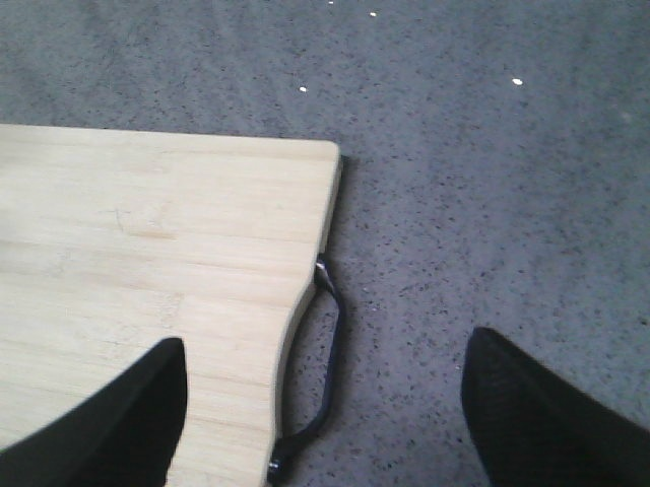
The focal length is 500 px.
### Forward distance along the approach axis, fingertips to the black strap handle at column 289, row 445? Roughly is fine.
I'd say 8 cm.

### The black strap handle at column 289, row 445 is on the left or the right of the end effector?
It's left for the black strap handle at column 289, row 445.

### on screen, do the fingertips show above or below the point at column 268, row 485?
In the photo, the fingertips are above the point at column 268, row 485.

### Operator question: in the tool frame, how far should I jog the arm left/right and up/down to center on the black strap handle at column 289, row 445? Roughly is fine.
The gripper should go 2 cm to the left and 9 cm down.

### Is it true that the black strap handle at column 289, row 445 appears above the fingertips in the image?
No.

